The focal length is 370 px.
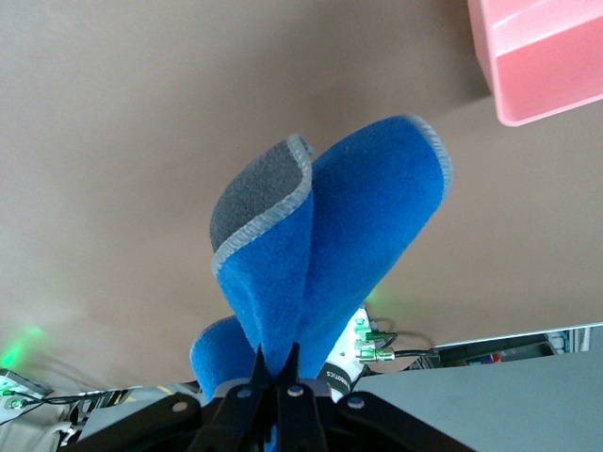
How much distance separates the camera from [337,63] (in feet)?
1.15

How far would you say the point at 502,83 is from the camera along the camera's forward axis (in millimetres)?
305

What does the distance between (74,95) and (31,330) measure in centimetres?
69.4

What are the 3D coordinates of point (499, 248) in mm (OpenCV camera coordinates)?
(275, 29, 508)

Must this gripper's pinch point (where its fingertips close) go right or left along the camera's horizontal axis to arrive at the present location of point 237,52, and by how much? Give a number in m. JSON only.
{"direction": "left", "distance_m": 0.053}

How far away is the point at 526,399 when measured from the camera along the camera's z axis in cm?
67.6

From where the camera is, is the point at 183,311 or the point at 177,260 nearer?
the point at 177,260

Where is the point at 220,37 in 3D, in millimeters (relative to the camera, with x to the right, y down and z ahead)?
(-78, -181, 343)

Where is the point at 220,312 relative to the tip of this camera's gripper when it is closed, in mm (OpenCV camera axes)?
(-149, 102, 532)

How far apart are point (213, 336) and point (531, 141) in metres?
0.39

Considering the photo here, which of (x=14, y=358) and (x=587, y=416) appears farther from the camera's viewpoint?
(x=14, y=358)

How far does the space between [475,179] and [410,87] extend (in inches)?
5.74

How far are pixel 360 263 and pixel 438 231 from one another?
1.252 ft

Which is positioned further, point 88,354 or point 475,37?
point 88,354

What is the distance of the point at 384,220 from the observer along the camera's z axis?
0.504 ft

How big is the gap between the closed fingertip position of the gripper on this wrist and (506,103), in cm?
26.0

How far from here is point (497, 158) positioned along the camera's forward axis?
1.340 ft

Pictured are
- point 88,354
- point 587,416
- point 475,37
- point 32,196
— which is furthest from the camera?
point 88,354

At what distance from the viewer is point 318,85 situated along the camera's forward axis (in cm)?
36.8

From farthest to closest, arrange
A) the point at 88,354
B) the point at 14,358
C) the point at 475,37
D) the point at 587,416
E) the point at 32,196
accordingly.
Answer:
the point at 14,358 > the point at 88,354 > the point at 587,416 > the point at 32,196 > the point at 475,37

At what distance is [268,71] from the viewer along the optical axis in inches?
14.27

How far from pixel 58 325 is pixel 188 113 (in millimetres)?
672

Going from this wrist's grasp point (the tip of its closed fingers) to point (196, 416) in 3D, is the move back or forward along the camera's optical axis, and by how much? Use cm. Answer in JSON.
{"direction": "back", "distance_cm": 5.6}

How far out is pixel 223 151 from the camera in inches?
17.15

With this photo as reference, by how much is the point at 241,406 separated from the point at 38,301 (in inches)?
32.33

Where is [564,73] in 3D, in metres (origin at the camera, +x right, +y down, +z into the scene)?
(0.202, -0.119, 0.279)

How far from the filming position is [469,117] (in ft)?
1.24
